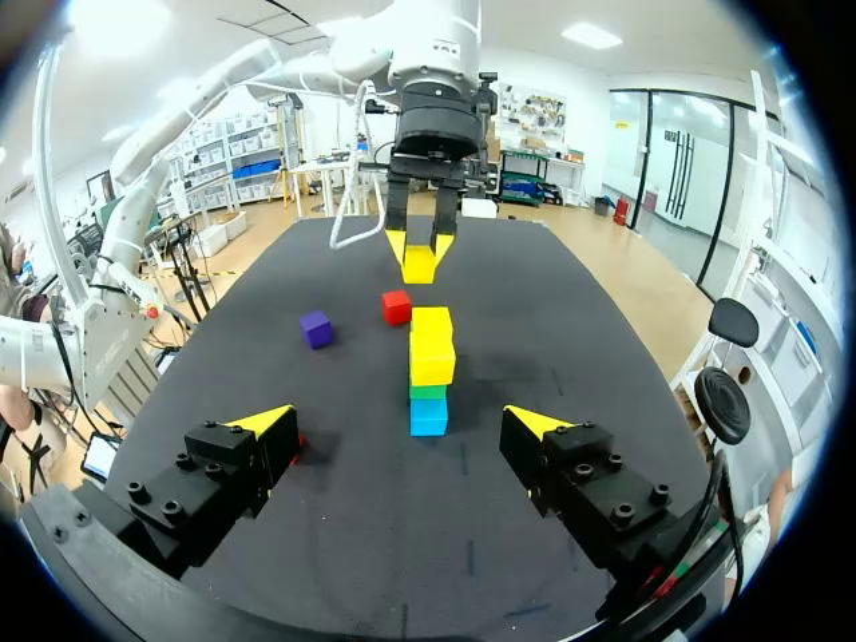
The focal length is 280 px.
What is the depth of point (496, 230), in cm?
62.8
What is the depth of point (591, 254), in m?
2.343
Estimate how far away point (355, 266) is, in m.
0.483
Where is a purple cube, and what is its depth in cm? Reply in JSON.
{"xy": [316, 327], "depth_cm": 31.0}
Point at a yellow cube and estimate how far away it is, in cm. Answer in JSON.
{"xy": [432, 351], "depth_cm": 19.6}
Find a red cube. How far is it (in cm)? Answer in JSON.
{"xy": [396, 301], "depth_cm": 35.1}
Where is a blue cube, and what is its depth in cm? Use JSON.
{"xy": [430, 413], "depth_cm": 22.2}
